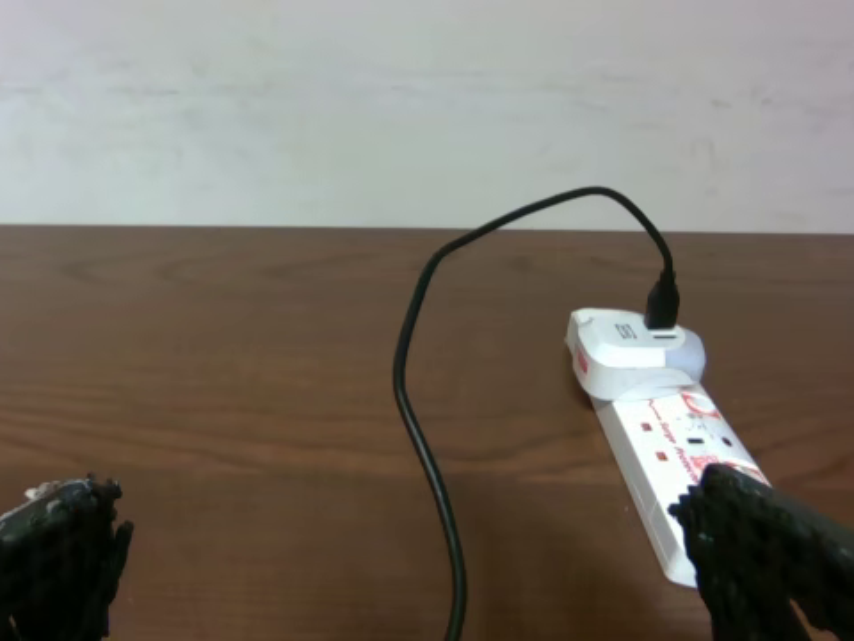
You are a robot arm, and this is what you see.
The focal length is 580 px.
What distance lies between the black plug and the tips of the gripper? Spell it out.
Thirty centimetres.
